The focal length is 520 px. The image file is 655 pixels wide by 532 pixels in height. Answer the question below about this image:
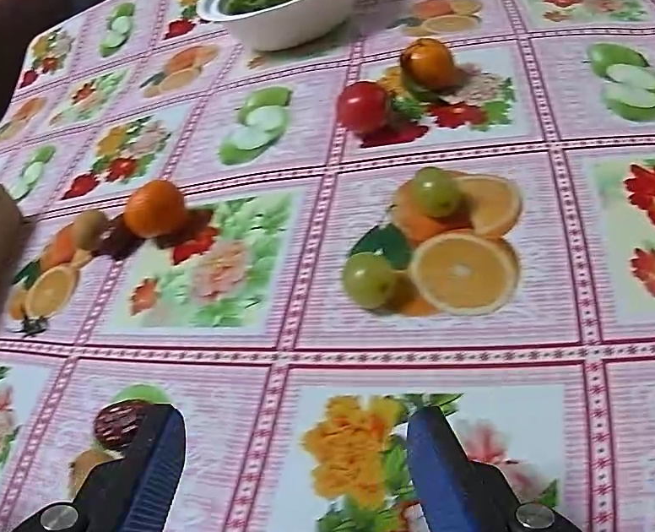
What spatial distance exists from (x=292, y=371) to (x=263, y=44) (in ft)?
0.979

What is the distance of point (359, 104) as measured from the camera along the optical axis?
0.932 ft

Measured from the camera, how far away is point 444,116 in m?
0.290

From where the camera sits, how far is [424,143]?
28.0cm

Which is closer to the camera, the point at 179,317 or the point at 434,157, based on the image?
the point at 179,317

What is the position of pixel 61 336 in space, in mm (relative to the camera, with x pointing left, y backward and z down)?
(149, -263, 39)

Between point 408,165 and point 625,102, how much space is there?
0.135 m

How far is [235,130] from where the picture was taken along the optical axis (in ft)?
1.149

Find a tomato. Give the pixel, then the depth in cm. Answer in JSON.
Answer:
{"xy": [364, 107], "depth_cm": 28.4}

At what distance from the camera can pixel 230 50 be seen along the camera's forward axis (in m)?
0.457

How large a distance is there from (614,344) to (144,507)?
0.540 feet

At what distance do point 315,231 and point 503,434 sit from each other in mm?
137

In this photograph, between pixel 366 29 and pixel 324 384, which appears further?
pixel 366 29

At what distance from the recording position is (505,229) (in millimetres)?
222

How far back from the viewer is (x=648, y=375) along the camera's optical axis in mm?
157

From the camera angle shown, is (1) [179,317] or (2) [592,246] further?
(1) [179,317]

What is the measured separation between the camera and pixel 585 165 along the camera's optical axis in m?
0.231

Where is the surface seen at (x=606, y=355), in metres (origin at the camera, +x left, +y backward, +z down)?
(-0.102, -0.168, 0.031)
